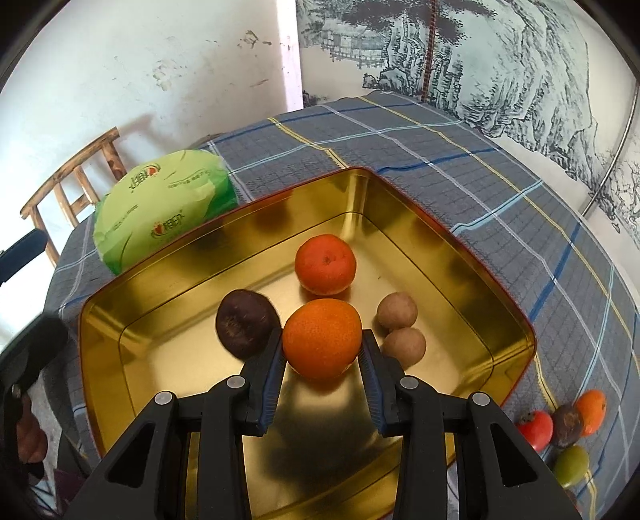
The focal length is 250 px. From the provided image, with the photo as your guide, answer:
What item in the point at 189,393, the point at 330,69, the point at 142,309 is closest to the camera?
the point at 189,393

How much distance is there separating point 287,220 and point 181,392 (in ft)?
0.468

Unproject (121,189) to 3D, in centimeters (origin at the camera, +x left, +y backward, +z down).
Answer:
(16.9, -15.0, -6.9)

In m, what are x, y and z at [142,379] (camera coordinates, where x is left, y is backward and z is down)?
(0.128, -0.131, 0.078)

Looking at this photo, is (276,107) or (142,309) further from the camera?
(276,107)

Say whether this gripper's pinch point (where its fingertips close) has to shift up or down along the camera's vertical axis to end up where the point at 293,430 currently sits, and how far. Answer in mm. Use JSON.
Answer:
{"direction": "down", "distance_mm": 55}

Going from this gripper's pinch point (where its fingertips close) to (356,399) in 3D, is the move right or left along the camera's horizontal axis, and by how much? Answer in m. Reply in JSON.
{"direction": "right", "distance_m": 0.020}

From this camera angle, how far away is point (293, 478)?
0.103 meters

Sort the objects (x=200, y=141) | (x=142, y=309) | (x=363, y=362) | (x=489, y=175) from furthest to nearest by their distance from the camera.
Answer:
(x=200, y=141) → (x=489, y=175) → (x=142, y=309) → (x=363, y=362)

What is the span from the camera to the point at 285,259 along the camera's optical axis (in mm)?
187

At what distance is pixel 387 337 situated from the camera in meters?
0.136

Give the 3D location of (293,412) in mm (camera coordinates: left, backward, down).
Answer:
(16, -127, 82)

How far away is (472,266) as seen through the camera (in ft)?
0.416

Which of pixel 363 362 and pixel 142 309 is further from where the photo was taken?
pixel 142 309

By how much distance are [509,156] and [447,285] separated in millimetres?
383

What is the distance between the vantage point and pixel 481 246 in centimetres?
19.2

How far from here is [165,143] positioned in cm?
65.3

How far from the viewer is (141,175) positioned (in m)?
0.155

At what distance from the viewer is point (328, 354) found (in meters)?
0.100

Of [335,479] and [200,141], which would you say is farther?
[200,141]

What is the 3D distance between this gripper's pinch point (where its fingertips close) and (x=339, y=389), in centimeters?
3.6

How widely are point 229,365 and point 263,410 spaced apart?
3.29 inches

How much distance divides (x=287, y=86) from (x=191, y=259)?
963 millimetres

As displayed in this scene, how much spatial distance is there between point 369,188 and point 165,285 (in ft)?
0.546

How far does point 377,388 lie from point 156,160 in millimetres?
231

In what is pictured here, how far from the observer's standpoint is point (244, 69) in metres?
0.633

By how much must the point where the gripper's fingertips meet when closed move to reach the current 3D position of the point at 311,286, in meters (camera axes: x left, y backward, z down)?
(0.007, -0.022, -0.027)
